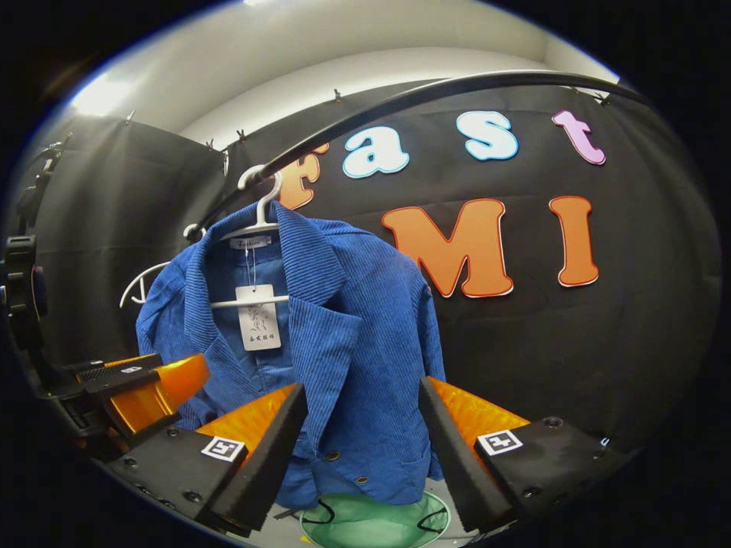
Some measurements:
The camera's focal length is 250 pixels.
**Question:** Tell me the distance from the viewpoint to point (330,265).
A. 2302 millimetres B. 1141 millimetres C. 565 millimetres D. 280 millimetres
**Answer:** D

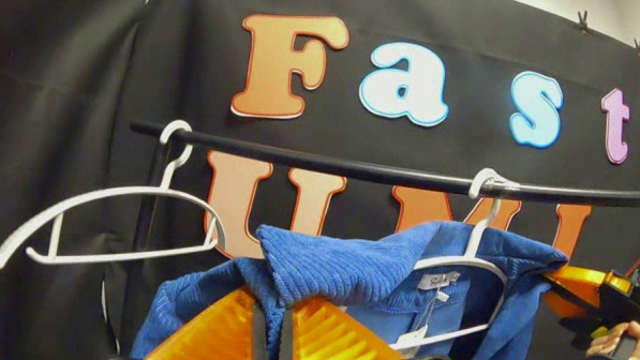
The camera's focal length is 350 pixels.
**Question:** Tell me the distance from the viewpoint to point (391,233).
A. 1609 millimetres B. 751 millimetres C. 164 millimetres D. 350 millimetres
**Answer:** B

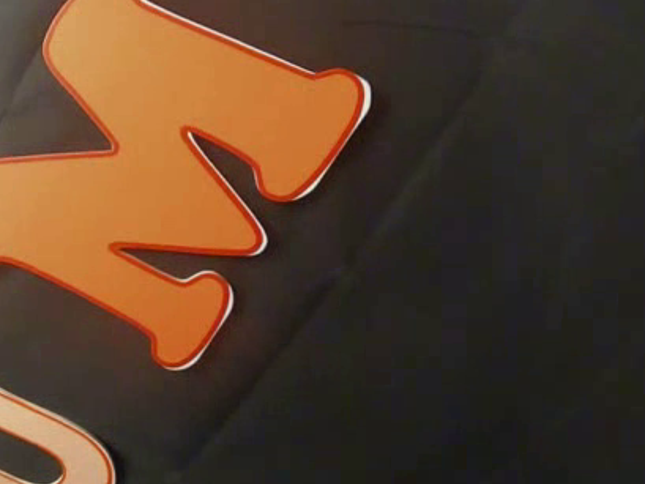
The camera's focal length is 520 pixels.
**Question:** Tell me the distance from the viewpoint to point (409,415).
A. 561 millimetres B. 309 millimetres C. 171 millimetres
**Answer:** A

